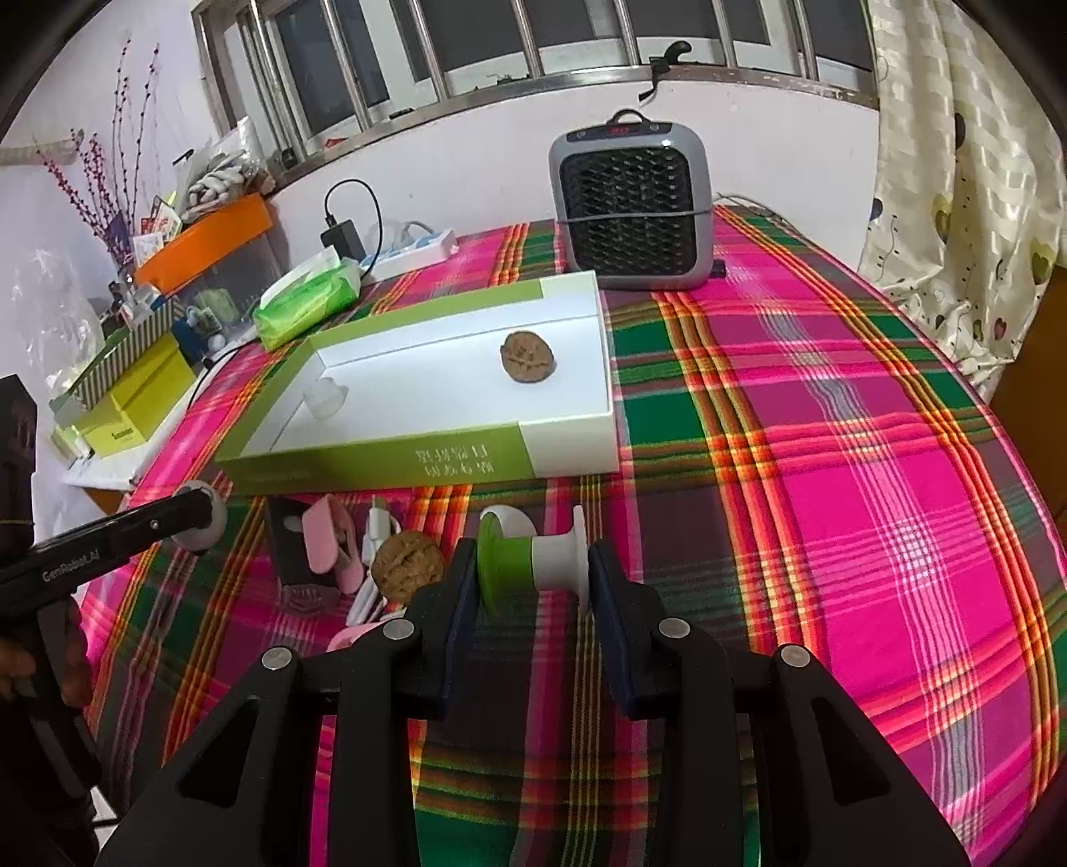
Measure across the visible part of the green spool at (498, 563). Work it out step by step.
Real size ≈ 1.5 cm
Endpoints: (477, 565), (531, 560)
Apparent size = √((531 - 477)² + (565 - 560)²) = 54 px
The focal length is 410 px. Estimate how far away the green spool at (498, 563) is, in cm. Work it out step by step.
Depth = focal length × real size / apparent size = 410 × 1.5 / 54 = 11.4 cm
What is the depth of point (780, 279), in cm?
28.3
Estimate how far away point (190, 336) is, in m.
0.528
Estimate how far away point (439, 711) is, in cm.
6.5
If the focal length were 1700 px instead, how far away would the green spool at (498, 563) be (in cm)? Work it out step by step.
Depth = focal length × real size / apparent size = 1700 × 1.5 / 54 = 47.2 cm
